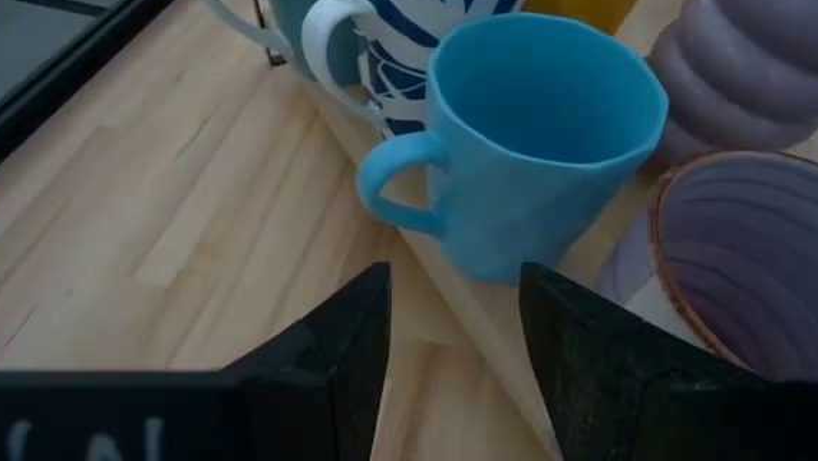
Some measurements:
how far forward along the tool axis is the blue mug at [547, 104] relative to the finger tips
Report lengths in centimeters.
12.1
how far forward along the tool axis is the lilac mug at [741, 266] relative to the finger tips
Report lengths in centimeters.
5.7
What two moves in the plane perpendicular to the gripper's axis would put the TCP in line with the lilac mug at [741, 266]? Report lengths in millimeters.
108 right, 23 down
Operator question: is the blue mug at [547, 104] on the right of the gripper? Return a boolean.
true
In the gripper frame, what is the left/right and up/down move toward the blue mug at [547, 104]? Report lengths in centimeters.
4.7 right, 2.7 up
